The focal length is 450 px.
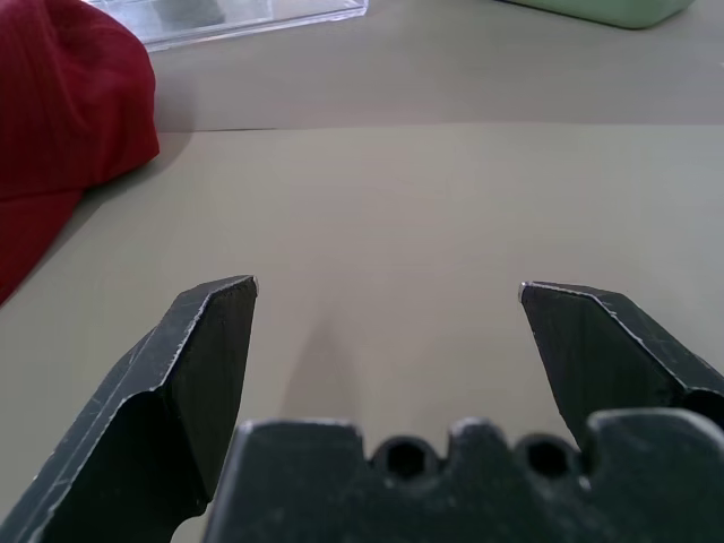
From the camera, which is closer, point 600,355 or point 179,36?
point 600,355

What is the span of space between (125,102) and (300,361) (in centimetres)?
15.6

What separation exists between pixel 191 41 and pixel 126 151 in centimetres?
12.6

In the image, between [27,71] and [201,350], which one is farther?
[27,71]

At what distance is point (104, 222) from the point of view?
0.183 m

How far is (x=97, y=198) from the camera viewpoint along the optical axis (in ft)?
0.633

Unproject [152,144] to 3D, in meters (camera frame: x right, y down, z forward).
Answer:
(-0.097, -0.060, 0.211)

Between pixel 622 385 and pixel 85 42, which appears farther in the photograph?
pixel 85 42

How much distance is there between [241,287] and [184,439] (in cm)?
3.5

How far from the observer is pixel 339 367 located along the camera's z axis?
122 millimetres

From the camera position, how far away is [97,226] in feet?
0.595

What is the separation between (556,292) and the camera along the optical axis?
87mm

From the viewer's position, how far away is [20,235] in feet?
0.577

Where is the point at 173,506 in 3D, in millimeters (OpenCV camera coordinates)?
(-26, 33, 63)

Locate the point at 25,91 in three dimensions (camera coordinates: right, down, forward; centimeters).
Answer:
(-13.4, -7.3, 17.9)

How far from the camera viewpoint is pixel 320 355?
12.5 cm

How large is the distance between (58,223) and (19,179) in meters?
0.025

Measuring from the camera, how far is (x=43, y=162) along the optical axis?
188mm

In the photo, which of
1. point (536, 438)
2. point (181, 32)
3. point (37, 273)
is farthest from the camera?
point (181, 32)

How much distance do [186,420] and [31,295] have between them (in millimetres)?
135

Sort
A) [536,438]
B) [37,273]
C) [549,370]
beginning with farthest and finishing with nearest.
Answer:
[37,273] > [549,370] > [536,438]

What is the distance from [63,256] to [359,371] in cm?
12.9

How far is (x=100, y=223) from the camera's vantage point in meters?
0.182
